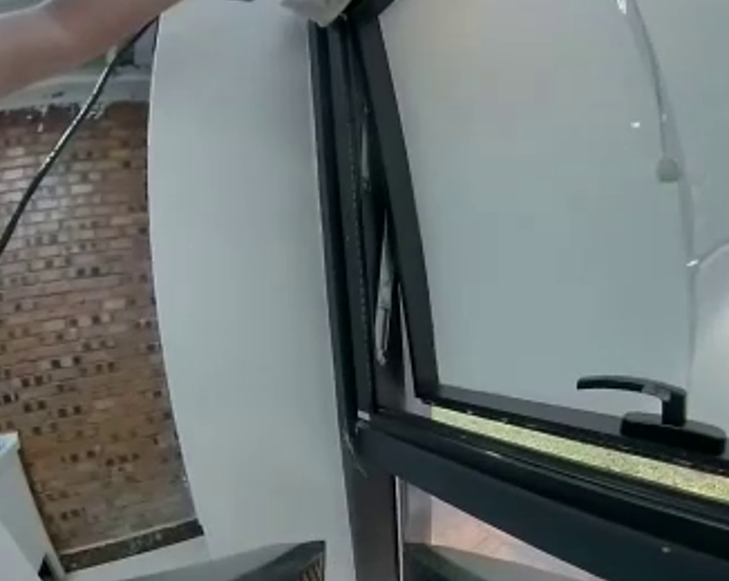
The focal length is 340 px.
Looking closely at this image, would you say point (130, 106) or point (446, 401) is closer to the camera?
point (446, 401)

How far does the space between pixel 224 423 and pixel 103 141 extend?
5.498 ft

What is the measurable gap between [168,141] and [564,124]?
501 millimetres

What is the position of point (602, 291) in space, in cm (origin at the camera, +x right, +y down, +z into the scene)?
(26.1, -1.1, 33.4)

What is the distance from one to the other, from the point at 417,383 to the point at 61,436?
1.61 metres

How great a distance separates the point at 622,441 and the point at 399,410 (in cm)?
31.2

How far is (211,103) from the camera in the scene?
0.48 m

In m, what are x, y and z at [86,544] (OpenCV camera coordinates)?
(-1.380, 1.118, 1.044)

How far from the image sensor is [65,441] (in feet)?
3.66

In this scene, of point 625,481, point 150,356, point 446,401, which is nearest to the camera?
point 625,481

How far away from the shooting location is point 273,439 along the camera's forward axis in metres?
0.48

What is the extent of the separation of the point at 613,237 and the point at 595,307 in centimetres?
7.8

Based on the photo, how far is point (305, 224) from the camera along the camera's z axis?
54.4 centimetres

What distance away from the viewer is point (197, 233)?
45.5 cm

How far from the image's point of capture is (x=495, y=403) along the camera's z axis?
43.2 cm

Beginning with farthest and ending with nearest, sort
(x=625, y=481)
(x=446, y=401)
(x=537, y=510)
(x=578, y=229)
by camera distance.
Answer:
(x=446, y=401)
(x=578, y=229)
(x=537, y=510)
(x=625, y=481)

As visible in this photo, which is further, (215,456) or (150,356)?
(150,356)

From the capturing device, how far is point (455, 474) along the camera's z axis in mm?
346

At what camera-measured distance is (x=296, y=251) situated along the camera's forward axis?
53.3 centimetres

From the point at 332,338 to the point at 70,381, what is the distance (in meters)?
1.43

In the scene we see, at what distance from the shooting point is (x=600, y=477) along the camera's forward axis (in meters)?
0.22

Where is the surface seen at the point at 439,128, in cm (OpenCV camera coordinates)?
(10.9, -24.7, 50.5)

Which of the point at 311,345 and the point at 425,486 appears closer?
the point at 425,486
